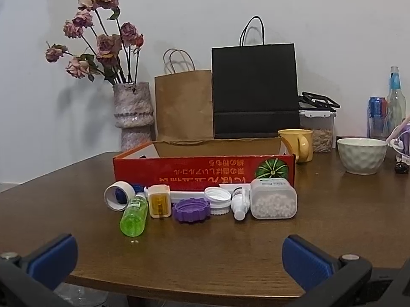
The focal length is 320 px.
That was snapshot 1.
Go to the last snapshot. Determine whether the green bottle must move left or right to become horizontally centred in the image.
Right
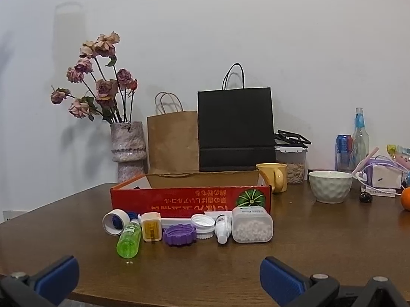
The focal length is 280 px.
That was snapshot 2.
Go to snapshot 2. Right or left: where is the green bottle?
Left
